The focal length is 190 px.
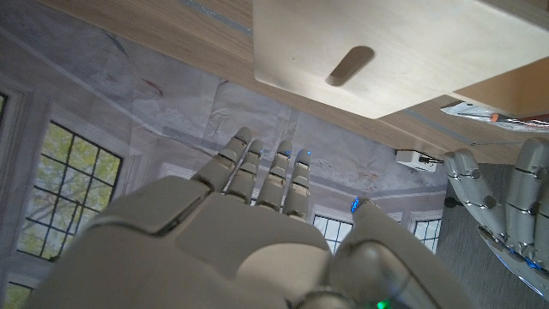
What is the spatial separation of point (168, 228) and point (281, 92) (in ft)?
1.720

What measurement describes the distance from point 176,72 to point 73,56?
0.220m

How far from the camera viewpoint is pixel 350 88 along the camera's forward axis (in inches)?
6.92

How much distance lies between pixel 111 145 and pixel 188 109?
8.07 inches

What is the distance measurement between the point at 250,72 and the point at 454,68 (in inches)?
16.59

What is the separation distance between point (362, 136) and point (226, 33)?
23.48 inches

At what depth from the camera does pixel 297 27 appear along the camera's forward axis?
120 millimetres

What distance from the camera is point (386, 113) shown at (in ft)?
0.681

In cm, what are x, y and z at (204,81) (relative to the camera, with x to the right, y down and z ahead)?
(-21.1, -21.3, 54.7)

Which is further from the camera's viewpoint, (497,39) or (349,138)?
(349,138)

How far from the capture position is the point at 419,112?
43.1 centimetres

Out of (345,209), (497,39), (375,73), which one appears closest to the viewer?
(497,39)

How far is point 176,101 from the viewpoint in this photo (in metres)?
0.524

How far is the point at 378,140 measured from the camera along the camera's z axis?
744 mm

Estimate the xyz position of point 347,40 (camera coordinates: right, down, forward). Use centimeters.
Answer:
(4.4, -7.0, 11.9)

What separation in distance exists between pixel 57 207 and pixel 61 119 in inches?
7.79

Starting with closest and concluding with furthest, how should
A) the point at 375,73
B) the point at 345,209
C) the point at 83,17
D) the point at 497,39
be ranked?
the point at 497,39 → the point at 375,73 → the point at 83,17 → the point at 345,209

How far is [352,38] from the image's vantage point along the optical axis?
116 millimetres

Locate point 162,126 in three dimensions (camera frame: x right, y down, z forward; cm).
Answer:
(-31.2, -8.7, 51.5)

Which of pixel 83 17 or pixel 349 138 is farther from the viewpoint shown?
pixel 349 138

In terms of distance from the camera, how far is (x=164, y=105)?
0.515 metres

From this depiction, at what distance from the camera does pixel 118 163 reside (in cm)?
49.2

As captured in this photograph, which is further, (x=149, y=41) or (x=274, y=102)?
(x=274, y=102)
